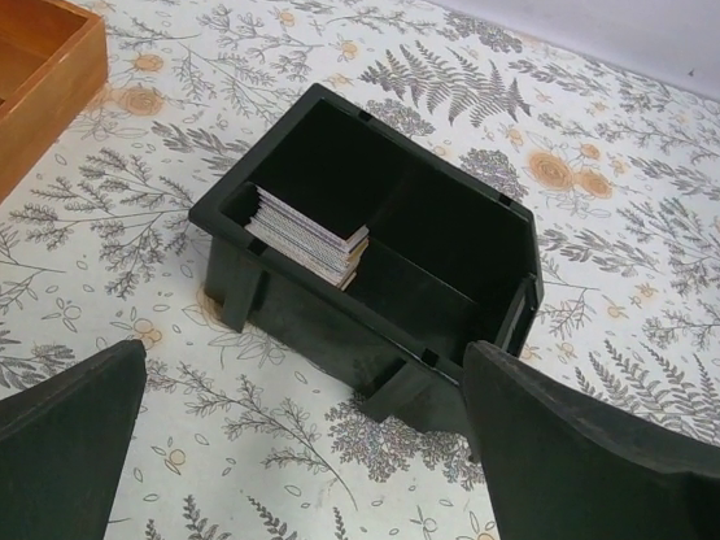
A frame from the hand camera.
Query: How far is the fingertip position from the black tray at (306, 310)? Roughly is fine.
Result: roughly 5 in
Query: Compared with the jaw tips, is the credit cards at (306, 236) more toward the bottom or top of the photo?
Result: The credit cards at (306, 236) is closer to the top edge than the jaw tips.
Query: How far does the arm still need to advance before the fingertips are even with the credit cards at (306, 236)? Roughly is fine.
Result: 5 in in the pointing direction.
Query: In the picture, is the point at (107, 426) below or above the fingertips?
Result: The point at (107, 426) appears below the fingertips in the picture.
